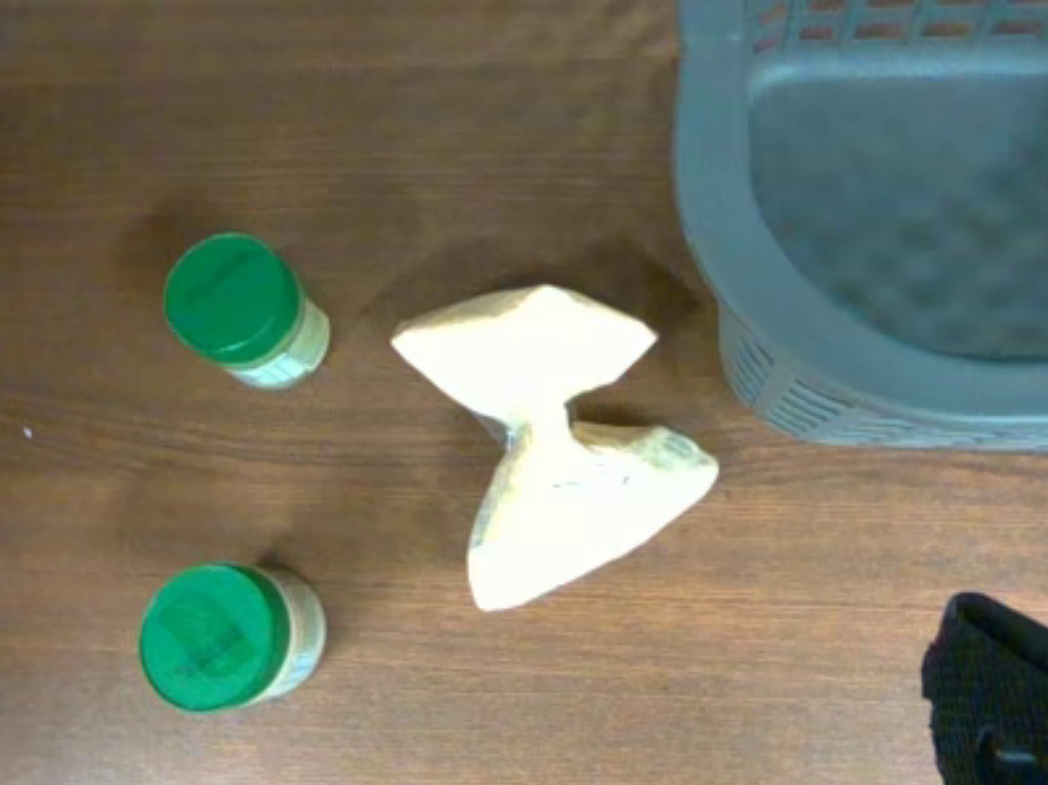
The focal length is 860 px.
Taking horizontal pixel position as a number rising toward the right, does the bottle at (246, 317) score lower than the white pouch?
yes
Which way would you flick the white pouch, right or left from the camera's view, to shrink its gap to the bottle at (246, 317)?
left
